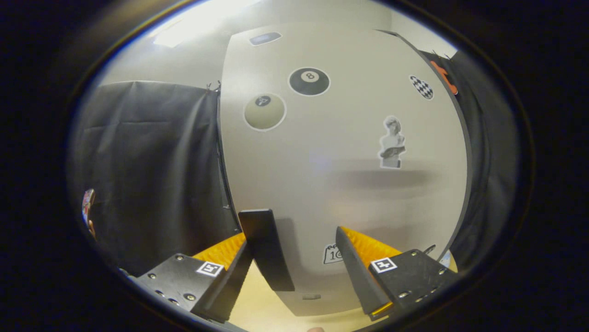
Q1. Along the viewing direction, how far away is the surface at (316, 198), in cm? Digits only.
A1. 13

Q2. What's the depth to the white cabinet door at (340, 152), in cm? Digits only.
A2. 13

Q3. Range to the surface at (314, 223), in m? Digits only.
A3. 0.13

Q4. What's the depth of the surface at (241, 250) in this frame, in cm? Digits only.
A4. 10

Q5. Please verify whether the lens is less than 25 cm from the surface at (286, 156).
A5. Yep

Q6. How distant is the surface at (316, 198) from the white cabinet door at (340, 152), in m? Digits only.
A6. 0.05

